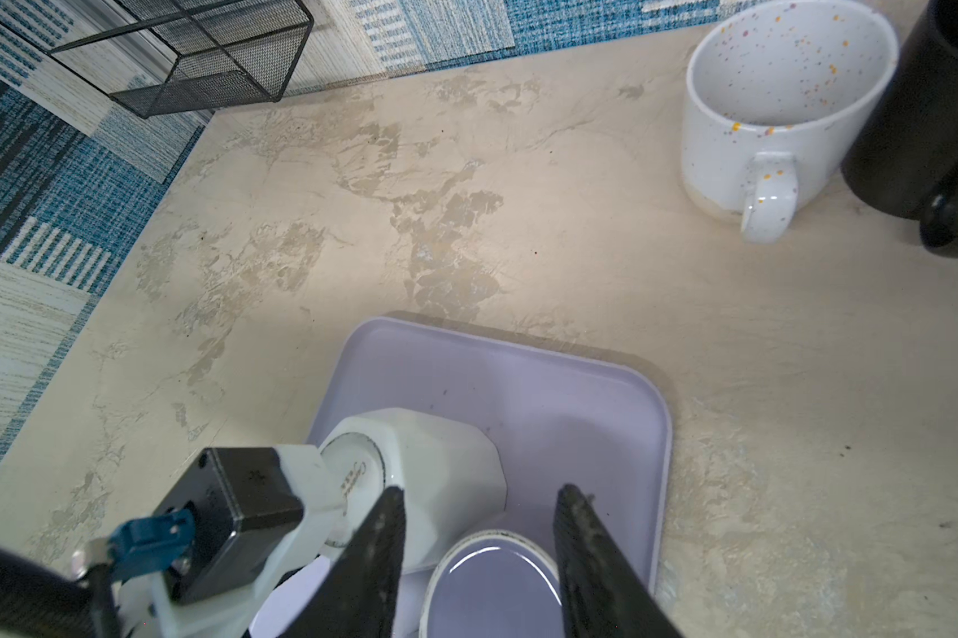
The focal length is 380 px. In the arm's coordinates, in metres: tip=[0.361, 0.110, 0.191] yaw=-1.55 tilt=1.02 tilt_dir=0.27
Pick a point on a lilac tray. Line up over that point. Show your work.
Lilac tray: pixel (560, 407)
Spot straight below the gripper: (582, 516)
Error right in the picture ≈ -0.006 m
Error up in the picture ≈ 0.062 m
Picture right, in the arm's axes = (cos(yaw), sin(yaw)) = (cos(-1.55), sin(-1.55)) = (0.021, -1.000)
Picture up, in the arm's axes = (-sin(yaw), cos(yaw)) = (1.000, 0.021)
Move = error right * picture right + error up * picture up = -0.006 * (0.021, -1.000) + 0.062 * (1.000, 0.021) = (0.062, 0.007) m
New position = tip + move = (0.361, 0.110) + (0.062, 0.007) = (0.423, 0.117) m
Distance to move = sqrt(0.062^2 + 0.007^2) = 0.062 m
Lined up to begin with (within 0.02 m)? 0.062 >= 0.02, so no
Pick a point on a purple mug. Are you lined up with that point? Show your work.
Purple mug: pixel (495, 588)
Spot straight below the gripper: (582, 516)
Error right in the picture ≈ -0.028 m
Error up in the picture ≈ -0.025 m
Picture right, in the arm's axes = (cos(yaw), sin(yaw)) = (cos(-1.55), sin(-1.55)) = (0.021, -1.000)
Picture up, in the arm's axes = (-sin(yaw), cos(yaw)) = (1.000, 0.021)
Move = error right * picture right + error up * picture up = -0.028 * (0.021, -1.000) + (-0.025) * (1.000, 0.021) = (-0.026, 0.027) m
New position = tip + move = (0.361, 0.110) + (-0.026, 0.027) = (0.335, 0.137) m
Distance to move = sqrt((-0.026)^2 + 0.027^2) = 0.037 m
Lined up (within 0.02 m)? 0.037 >= 0.02, so no
